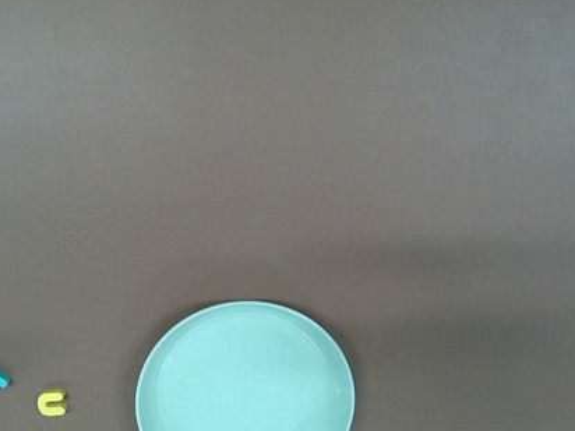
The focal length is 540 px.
**Question:** What's the z-distance of the surface at <106, 420> from the camera?
**Answer:** 48.9cm.

**Question:** Where along the depth axis is the surface at <397, 131>, counting from the camera?
**Answer:** 47.9cm.

**Question:** Report the depth value at the surface at <406, 130>.
**Answer:** 48.0cm.

**Question:** If you measured straight from the surface at <304, 261> to the surface at <106, 420> with a ruler, what would you get?
**Answer:** 24.1cm.

**Question:** Tell me how far it is between the surface at <397, 131> and the surface at <63, 14>.
**Answer:** 29.3cm.

